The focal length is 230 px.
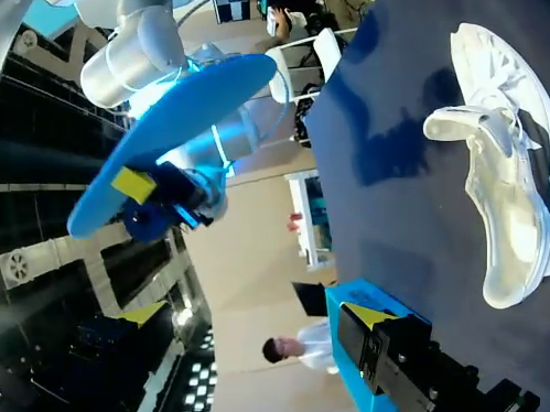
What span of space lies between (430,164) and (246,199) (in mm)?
2078

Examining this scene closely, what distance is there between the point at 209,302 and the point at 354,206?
244.1 centimetres

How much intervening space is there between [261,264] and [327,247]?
864 millimetres

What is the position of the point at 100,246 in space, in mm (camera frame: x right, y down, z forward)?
(-3418, 760, 3612)

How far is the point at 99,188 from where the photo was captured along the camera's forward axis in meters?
0.160

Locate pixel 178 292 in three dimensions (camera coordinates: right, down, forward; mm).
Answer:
(-2705, 2428, 5827)

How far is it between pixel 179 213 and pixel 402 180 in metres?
0.417

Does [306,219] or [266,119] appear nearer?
[306,219]

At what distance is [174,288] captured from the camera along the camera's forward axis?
18.948 feet

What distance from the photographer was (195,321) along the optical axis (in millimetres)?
5807

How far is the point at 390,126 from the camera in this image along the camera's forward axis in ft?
1.372

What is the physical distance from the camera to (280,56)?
1.392 m

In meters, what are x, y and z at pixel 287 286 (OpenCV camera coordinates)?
(0.152, 0.946, 2.618)

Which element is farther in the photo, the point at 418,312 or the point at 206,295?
the point at 206,295

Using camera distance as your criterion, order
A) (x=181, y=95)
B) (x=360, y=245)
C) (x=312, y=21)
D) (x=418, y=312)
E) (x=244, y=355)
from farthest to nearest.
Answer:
1. (x=244, y=355)
2. (x=312, y=21)
3. (x=360, y=245)
4. (x=418, y=312)
5. (x=181, y=95)

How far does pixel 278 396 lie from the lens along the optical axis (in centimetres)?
166.7

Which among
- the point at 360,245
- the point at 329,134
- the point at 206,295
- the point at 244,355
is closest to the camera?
the point at 360,245

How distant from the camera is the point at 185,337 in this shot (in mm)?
5342

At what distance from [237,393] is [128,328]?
2503 mm

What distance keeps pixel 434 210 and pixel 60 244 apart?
440.7 cm

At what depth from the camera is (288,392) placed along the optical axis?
168.6 centimetres

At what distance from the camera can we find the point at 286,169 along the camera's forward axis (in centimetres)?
227.9

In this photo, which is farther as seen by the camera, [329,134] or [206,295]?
[206,295]
